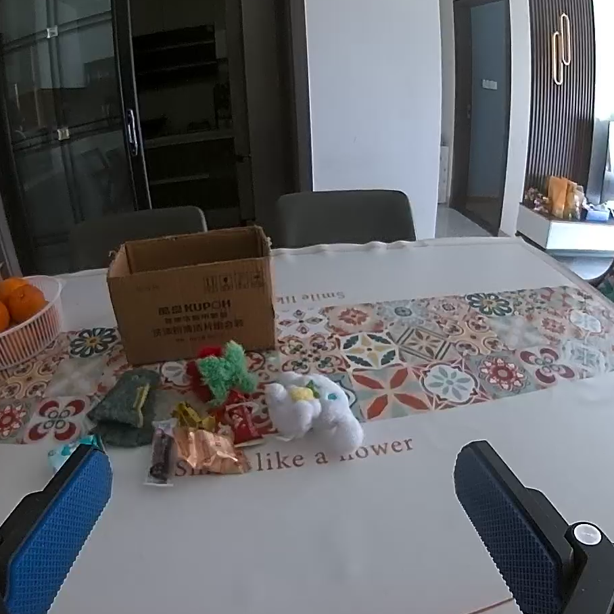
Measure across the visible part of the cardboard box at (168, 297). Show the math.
True size: about 22.9 cm
Edges: (112, 304), (272, 286)
Size in pixels = sqrt((272 - 112)^2 + (304 - 286)^2) = 161 px
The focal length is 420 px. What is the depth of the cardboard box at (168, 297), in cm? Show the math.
Distance from the camera = focal length * true size / size in pixels = 420 * 22.9 / 161 = 59.7 cm
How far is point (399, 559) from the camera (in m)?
0.333
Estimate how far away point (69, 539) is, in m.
0.083
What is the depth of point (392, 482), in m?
0.412
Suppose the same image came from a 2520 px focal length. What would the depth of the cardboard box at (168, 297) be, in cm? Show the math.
Distance from the camera = focal length * true size / size in pixels = 2520 * 22.9 / 161 = 358.4 cm
